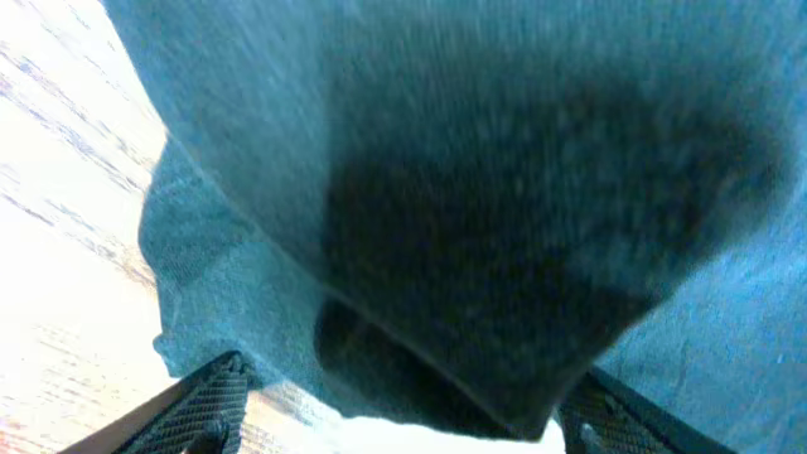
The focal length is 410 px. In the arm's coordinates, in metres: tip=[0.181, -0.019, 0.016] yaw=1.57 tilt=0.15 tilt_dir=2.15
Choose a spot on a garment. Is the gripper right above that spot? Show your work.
Garment: at (467, 177)
Going straight down, the gripper lands at: (389, 312)
Error right in the picture ≈ 0.021 m
Error up in the picture ≈ 0.039 m
Picture right, in the arm's axes = (cos(yaw), sin(yaw)) = (cos(1.57), sin(1.57)) = (0.001, 1.000)
Picture up, in the arm's axes = (-sin(yaw), cos(yaw)) = (-1.000, 0.001)
Move = error right * picture right + error up * picture up = 0.021 * (0.001, 1.000) + 0.039 * (-1.000, 0.001) = (-0.039, 0.021) m
New position = tip + move = (0.181, -0.019) + (-0.039, 0.021) = (0.142, 0.002) m
Length of the move = sqrt((-0.039)^2 + 0.021^2) = 0.044 m
Lined up (within 0.02 m)? 0.044 >= 0.02, so no
